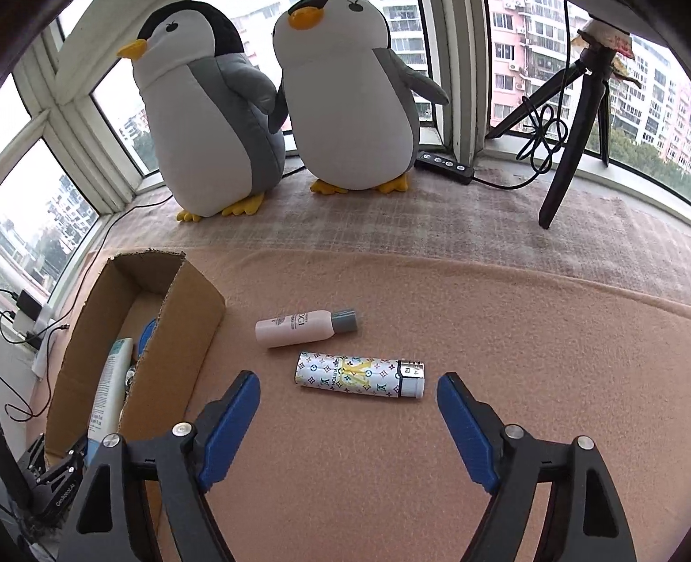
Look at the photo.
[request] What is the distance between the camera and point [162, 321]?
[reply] 15.0 centimeters.
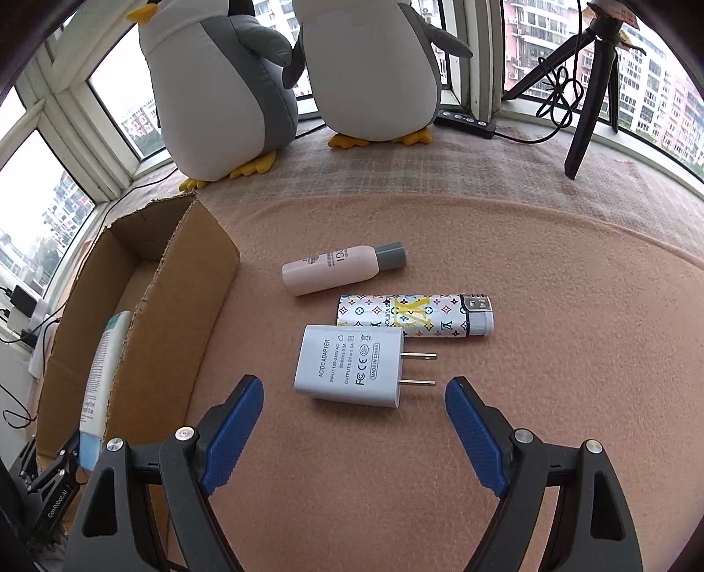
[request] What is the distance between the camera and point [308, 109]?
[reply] 28.8 centimeters.
